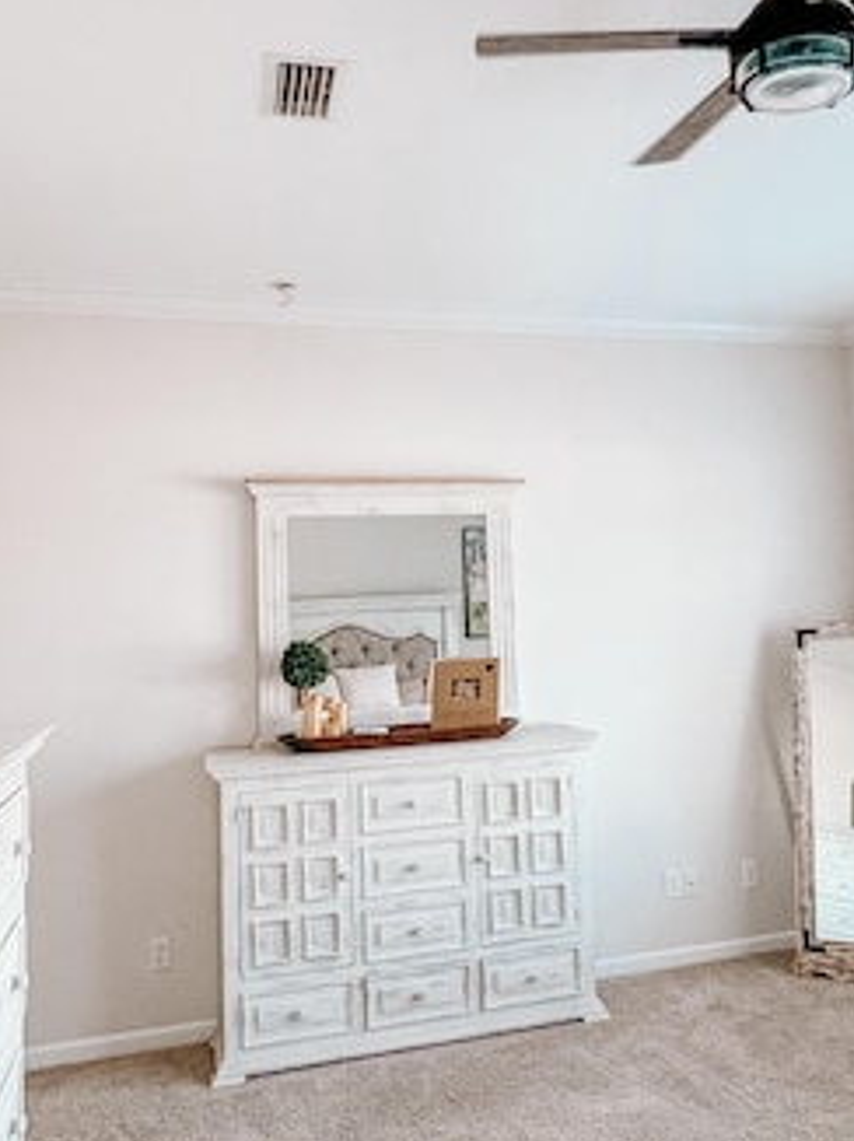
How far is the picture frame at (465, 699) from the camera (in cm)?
403.5
